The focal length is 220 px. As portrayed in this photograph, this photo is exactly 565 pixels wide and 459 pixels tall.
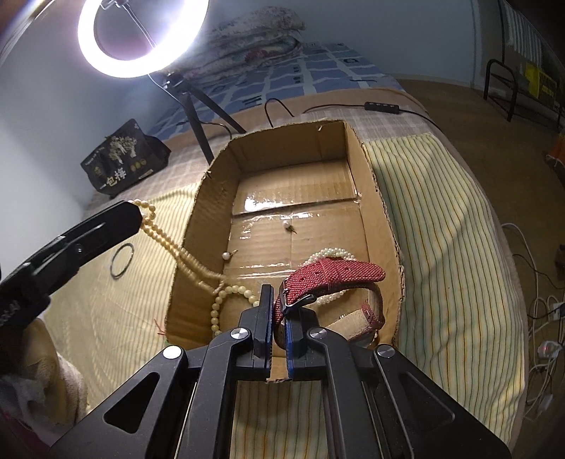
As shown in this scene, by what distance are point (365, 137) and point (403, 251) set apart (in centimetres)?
20.2

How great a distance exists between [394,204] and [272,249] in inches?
5.74

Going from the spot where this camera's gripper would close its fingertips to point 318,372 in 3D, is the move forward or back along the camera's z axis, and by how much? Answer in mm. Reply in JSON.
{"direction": "back", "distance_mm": 62}

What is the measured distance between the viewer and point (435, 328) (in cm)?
14.2

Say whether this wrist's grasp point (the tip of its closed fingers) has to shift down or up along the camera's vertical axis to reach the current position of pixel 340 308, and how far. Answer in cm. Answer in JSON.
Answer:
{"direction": "down", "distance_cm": 2.7}

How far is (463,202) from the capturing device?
0.184 m

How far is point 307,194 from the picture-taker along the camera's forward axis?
0.254 meters

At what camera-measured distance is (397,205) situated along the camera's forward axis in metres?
0.215

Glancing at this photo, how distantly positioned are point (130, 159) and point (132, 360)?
1.420 ft

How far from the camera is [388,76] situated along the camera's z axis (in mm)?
470

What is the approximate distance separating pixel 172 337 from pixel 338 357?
142mm

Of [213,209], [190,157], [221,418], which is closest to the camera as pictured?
[221,418]

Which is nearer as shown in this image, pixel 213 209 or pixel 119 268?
pixel 213 209

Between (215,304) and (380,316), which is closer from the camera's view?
(380,316)

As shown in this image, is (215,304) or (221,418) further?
(215,304)

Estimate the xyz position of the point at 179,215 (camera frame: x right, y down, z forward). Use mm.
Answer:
(-155, -31, 318)

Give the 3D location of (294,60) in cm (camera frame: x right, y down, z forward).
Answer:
(7.7, -82.5, 78.2)

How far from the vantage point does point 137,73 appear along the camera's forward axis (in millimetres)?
243

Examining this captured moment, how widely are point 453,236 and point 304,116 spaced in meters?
0.342

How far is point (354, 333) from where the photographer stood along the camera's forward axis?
0.104m

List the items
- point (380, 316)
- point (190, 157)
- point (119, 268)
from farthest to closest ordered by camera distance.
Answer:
point (190, 157) → point (119, 268) → point (380, 316)

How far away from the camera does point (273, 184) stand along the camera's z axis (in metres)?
0.281

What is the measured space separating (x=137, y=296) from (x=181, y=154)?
342 mm

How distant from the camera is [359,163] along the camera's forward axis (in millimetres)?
210

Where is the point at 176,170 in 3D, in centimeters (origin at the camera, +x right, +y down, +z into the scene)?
(-21.9, -13.7, 41.4)

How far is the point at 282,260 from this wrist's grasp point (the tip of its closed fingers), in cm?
9.2

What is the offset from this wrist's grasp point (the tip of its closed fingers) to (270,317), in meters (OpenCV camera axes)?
(-0.005, 0.000, -0.037)
